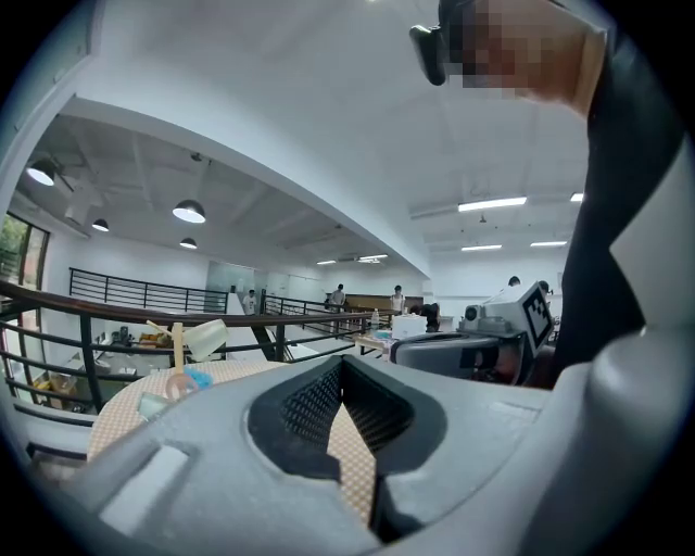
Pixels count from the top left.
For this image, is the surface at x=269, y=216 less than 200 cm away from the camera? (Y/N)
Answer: N
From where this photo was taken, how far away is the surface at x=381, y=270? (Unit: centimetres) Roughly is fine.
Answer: 652 cm
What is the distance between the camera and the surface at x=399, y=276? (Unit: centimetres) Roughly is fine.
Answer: 626 cm
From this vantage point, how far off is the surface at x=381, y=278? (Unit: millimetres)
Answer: 6452 mm
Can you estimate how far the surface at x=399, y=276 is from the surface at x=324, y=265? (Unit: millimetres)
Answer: 3517 mm
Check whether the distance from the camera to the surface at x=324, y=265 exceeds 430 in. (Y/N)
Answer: N
